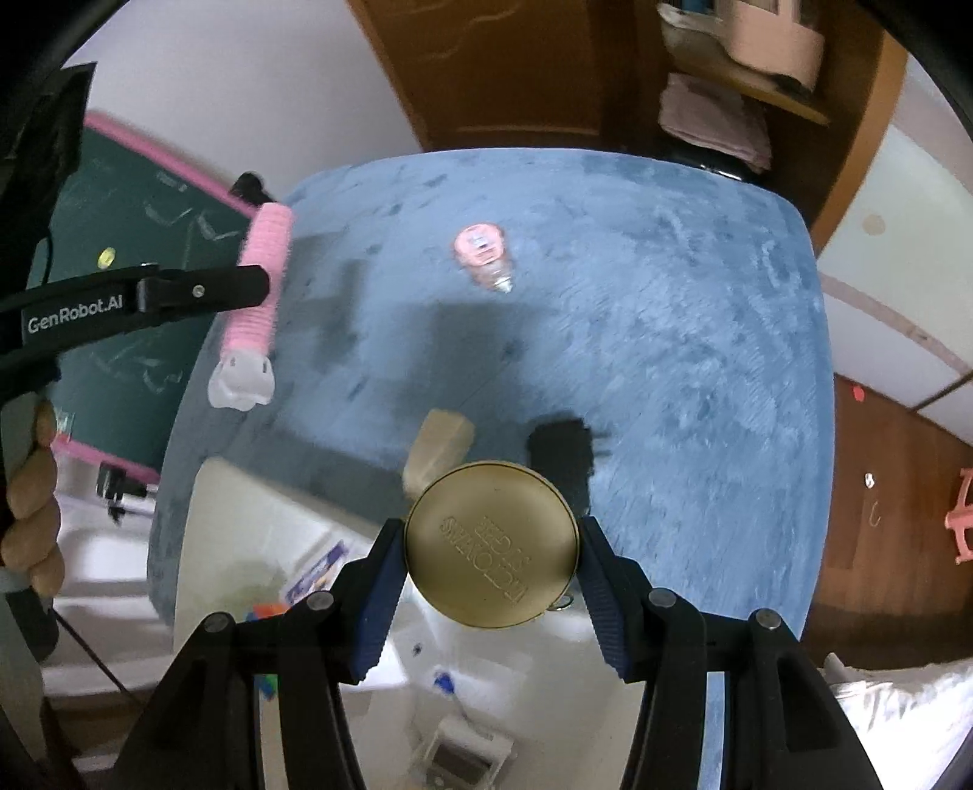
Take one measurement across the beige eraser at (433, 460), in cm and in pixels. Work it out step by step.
Real span: about 5.7 cm
Opposite edges: (414, 499), (457, 413)
Apparent span = sqrt((457 - 414)^2 + (499 - 413)^2) = 96 px
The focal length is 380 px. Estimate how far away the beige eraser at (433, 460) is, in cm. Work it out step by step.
Depth = focal length * real span / apparent span = 380 * 5.7 / 96 = 22.6 cm
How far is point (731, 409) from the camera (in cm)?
21.4
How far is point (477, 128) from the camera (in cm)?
105.0
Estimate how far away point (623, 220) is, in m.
0.271
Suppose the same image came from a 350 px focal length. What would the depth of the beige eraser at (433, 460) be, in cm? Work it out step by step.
Depth = focal length * real span / apparent span = 350 * 5.7 / 96 = 20.8 cm
